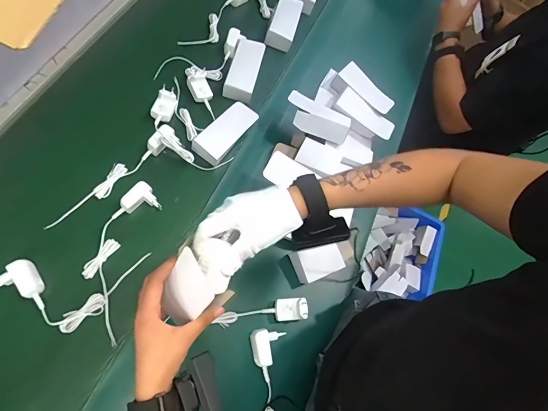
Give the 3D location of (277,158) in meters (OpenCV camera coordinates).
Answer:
(0.006, -0.091, 0.636)

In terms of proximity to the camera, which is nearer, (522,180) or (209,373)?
(522,180)

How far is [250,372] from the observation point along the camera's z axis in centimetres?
59.6

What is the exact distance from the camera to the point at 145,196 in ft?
2.023

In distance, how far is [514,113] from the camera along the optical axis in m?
0.927

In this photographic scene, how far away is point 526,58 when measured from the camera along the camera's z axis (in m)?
0.794

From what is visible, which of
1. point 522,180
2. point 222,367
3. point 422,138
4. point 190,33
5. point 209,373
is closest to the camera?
point 522,180

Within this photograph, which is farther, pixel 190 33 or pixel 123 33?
pixel 190 33

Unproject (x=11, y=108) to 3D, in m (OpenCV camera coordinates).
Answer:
(-0.519, -0.191, 0.651)

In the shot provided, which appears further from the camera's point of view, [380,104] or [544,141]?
[544,141]

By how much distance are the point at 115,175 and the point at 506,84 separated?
974mm

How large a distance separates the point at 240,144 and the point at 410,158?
1.382 ft

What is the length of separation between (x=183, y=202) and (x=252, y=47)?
42.9cm

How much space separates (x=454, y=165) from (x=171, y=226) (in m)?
0.482

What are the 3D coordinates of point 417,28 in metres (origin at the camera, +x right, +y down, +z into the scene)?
(0.491, -0.604, 1.127)

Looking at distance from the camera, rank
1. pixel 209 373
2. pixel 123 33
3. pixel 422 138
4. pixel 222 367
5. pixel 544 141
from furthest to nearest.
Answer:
pixel 422 138
pixel 544 141
pixel 123 33
pixel 222 367
pixel 209 373

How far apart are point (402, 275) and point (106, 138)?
103.3cm

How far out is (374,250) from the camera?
125.2 cm

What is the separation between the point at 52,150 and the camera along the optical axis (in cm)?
69.6

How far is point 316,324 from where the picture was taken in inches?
24.93

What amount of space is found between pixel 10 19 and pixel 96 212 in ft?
1.480

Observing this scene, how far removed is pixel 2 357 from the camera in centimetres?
55.2

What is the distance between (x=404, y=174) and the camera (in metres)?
0.376
